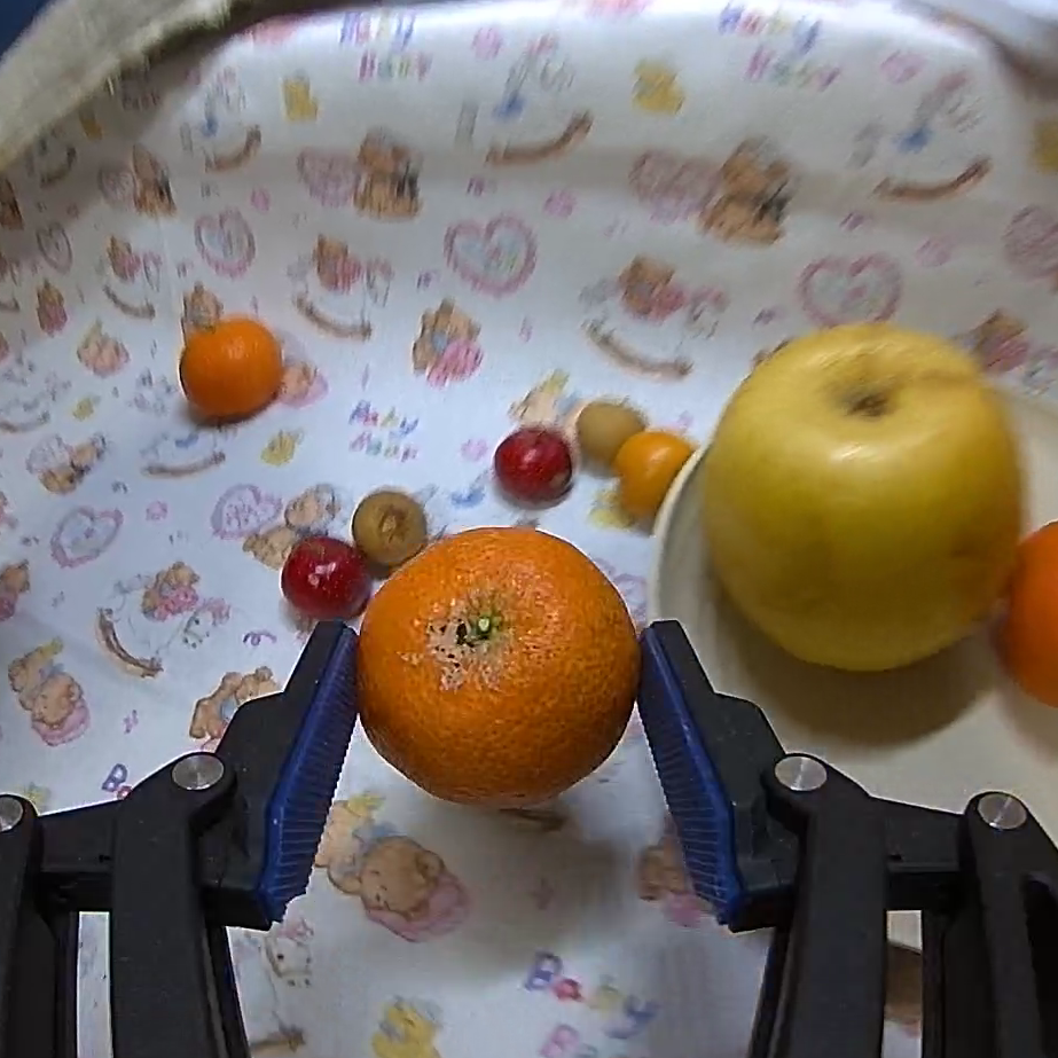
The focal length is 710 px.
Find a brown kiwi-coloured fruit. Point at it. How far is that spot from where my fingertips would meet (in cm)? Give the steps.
Where the fingertips would meet: pixel (504, 649), depth ≈ 12.9 cm
Brown kiwi-coloured fruit: pixel (386, 522), depth ≈ 21.0 cm
Forward = object depth − fingertip depth = 21.0 − 12.9 = 8.1 cm
Right of the fingertips ≈ -3.5 cm
Down from the fingertips ≈ -1.6 cm
Total distance = √(forward² + right² + down²) = √(8.1² + (-3.5)² + (-1.6)²) = 9.0 cm
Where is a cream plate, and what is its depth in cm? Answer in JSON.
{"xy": [941, 723], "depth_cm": 14.9}
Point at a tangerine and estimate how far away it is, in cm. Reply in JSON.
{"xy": [501, 645], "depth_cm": 10.4}
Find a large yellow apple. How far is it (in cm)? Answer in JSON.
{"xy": [857, 470], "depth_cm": 13.0}
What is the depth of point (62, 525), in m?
0.252
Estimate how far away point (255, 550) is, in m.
0.232
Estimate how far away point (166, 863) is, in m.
0.058
